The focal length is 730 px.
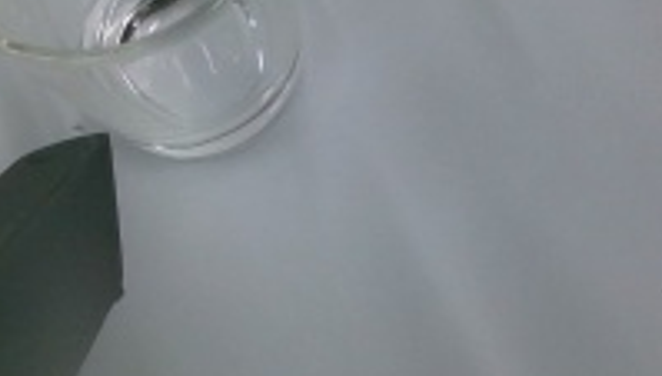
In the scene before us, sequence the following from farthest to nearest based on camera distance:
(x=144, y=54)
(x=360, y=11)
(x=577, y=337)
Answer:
(x=360, y=11), (x=577, y=337), (x=144, y=54)

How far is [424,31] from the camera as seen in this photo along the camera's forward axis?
0.713ft

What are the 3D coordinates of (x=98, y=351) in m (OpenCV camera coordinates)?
(-0.063, 0.044, 0.201)

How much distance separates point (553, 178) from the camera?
0.670 feet

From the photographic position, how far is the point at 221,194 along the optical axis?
0.209 m

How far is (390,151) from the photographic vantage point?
0.209 metres

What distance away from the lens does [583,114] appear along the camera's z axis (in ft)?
0.682

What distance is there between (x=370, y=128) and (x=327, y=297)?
0.050 m

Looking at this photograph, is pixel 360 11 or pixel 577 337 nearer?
pixel 577 337

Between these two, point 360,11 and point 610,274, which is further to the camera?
point 360,11

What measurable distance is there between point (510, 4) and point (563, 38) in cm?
1.9

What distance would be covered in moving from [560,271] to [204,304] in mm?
97

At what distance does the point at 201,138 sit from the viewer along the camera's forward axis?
20.5 cm

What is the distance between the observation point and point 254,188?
209 mm

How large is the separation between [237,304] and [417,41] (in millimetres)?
93

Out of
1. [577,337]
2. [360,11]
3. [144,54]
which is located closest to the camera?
[144,54]

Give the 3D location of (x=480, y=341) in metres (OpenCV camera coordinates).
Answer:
(0.040, 0.040, 0.195)

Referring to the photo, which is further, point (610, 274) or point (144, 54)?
point (610, 274)

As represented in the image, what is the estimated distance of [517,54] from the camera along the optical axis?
213mm

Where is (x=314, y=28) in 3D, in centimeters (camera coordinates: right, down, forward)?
(-0.5, -4.9, 22.0)

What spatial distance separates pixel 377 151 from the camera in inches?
8.24

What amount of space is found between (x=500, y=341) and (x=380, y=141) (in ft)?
0.208

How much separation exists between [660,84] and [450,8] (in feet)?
0.213
